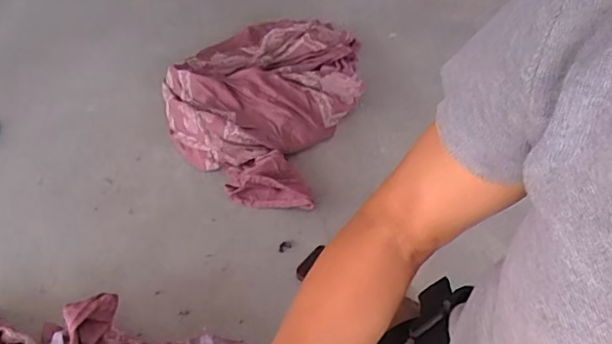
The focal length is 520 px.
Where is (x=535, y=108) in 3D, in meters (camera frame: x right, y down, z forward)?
(0.097, -0.027, 0.226)

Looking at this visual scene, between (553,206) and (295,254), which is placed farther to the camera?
(295,254)

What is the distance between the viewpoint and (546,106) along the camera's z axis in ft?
0.735

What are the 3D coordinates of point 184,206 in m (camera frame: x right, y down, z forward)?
(-0.228, 0.064, 0.963)

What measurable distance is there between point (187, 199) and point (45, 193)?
253 millimetres

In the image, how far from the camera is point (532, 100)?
0.226 metres

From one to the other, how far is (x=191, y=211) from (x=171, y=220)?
0.041m

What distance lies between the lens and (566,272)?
0.214 meters

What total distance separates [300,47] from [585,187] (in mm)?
1062

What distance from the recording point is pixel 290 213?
3.121ft

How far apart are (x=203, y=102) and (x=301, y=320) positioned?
758mm

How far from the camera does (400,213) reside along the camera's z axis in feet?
1.194

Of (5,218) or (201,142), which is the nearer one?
(5,218)

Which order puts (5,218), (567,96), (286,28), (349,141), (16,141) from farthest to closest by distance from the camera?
(286,28), (349,141), (16,141), (5,218), (567,96)

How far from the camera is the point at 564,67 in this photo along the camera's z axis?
0.220 metres

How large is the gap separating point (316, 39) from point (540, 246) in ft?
3.517

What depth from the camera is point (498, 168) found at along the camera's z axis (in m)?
0.275

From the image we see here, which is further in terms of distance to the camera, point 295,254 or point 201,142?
point 201,142

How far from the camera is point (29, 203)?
895 mm

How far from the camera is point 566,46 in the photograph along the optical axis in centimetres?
21.4

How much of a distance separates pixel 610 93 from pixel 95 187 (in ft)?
2.994

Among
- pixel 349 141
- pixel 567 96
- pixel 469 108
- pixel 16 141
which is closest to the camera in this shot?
pixel 567 96

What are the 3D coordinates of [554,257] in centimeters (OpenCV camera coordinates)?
(10.3, 3.6, 22.0)
